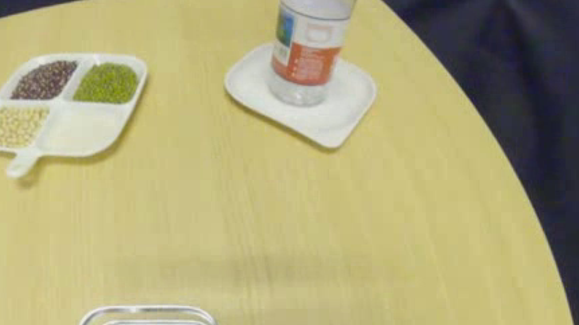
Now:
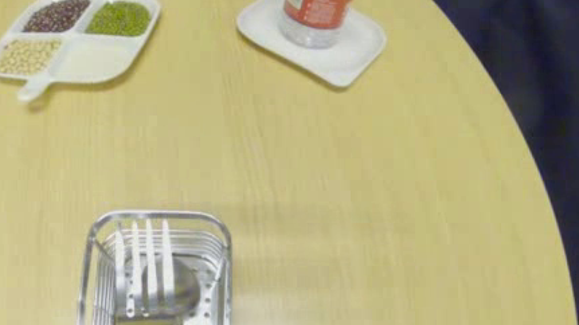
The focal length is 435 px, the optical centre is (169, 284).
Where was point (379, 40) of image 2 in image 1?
[369, 92]
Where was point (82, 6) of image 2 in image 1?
[69, 69]
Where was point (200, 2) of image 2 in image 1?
[188, 60]
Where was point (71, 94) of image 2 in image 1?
[61, 168]
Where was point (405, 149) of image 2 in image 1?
[398, 209]
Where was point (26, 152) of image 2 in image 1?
[17, 228]
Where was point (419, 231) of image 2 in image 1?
[416, 294]
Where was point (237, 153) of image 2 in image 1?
[228, 226]
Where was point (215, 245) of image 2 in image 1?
out of view
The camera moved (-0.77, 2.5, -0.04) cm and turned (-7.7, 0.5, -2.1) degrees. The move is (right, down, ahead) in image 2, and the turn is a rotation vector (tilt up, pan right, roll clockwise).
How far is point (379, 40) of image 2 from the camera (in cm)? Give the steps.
Same point in image 1: (369, 92)
Lens distortion: too large to triangulate
Estimated depth: about 35.4 cm
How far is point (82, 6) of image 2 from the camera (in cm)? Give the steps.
Same point in image 1: (69, 69)
Lens distortion: too large to triangulate
Estimated depth: about 38.0 cm
